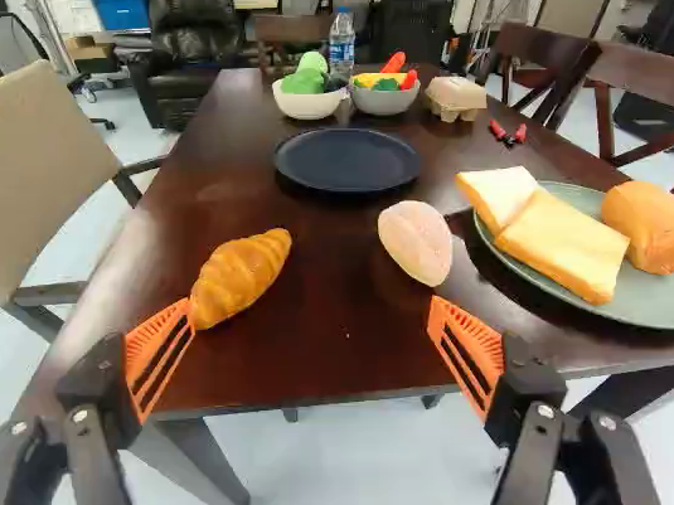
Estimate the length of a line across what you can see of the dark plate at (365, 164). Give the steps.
True size ~ 24.5 cm
Endpoints: (275, 164), (420, 164)
Size in the image = 420 - 275 = 145 px
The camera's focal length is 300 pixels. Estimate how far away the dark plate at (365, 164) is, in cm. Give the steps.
Depth = focal length * true size / size in the image = 300 * 24.5 / 145 = 50.7 cm
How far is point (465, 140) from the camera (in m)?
0.608
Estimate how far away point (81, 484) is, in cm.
8.4
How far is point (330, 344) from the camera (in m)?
0.270
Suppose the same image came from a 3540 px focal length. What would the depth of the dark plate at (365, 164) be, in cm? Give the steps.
Depth = focal length * true size / size in the image = 3540 * 24.5 / 145 = 598.1 cm
